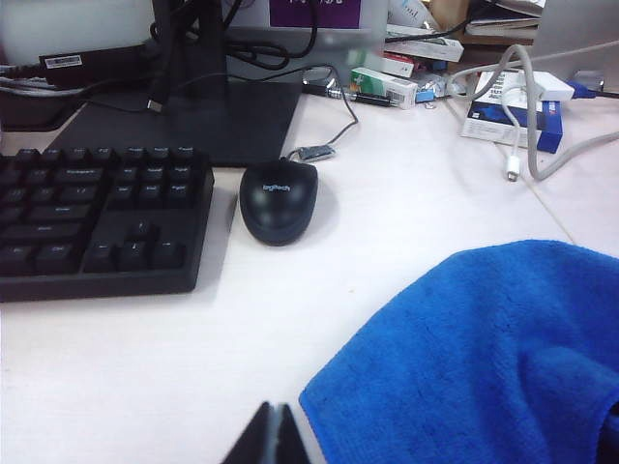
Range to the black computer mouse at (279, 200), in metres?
0.325 metres

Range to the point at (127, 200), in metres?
0.310 metres

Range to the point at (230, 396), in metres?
0.232 metres

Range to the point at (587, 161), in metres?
0.449 metres

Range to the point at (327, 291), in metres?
0.295 metres

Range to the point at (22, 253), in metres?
0.269 metres

